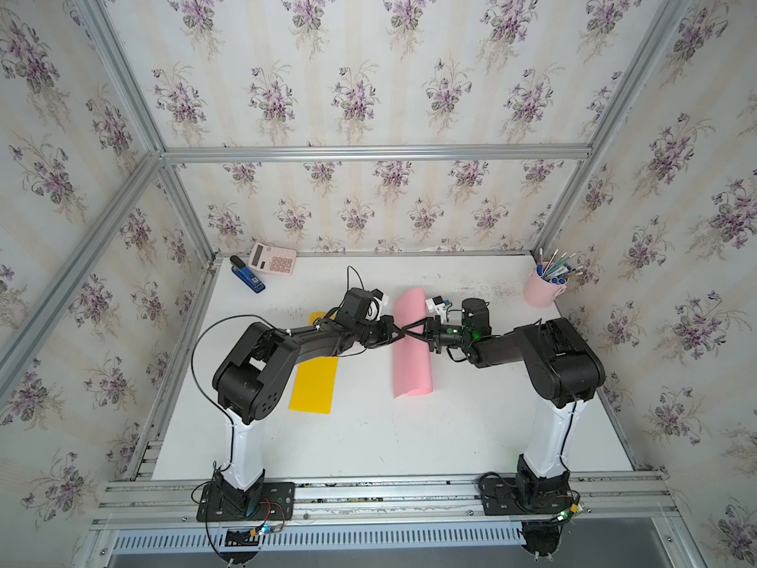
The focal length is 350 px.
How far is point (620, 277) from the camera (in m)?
0.91
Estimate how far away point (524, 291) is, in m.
1.12
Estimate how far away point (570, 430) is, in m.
0.58
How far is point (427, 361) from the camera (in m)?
0.86
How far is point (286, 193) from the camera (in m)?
1.08
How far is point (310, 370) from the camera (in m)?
0.94
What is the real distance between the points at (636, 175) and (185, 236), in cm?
128.5
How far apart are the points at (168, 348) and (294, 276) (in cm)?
43.2
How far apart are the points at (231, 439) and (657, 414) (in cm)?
92.7
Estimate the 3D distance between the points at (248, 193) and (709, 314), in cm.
117.1
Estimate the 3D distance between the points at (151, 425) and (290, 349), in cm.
63.2
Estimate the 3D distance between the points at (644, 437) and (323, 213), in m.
1.05
